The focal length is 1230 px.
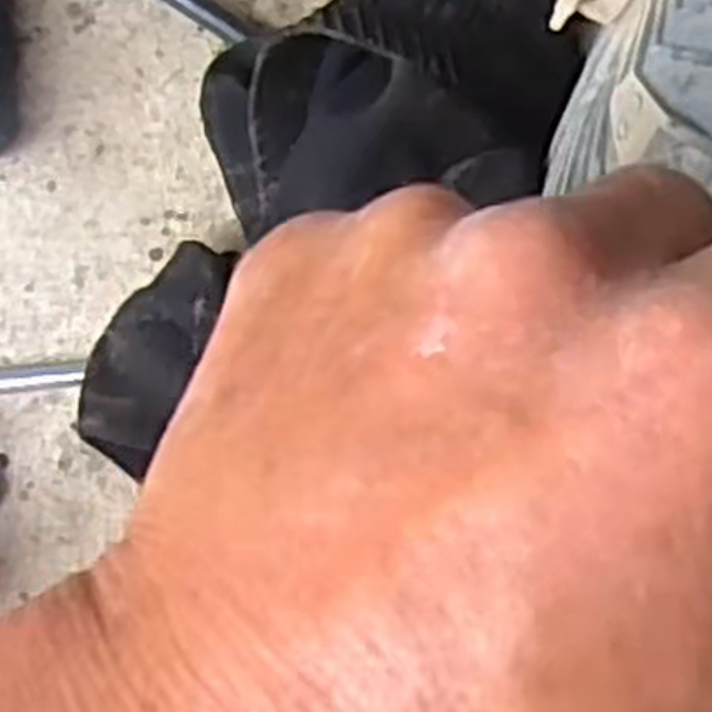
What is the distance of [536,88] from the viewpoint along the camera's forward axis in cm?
40.1

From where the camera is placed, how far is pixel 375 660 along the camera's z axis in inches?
5.42

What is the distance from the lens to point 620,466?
13.3cm

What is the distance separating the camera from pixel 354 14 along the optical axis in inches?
15.47

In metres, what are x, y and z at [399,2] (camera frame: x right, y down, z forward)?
(0.015, -0.119, 0.402)

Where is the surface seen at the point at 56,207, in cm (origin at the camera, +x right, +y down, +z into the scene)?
(-11.3, -5.6, 45.7)

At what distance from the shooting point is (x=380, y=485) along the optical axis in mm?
142

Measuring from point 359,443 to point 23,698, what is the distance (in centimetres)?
5.3

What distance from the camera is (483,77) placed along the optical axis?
15.56 inches

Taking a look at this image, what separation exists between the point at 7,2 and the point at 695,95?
0.957ft

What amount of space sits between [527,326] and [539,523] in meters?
0.022

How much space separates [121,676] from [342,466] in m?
0.038

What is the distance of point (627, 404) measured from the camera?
133mm

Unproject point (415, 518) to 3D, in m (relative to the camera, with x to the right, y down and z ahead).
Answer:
(0.007, 0.018, 0.139)

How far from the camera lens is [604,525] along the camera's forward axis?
133 mm

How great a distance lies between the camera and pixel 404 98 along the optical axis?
1.252 feet
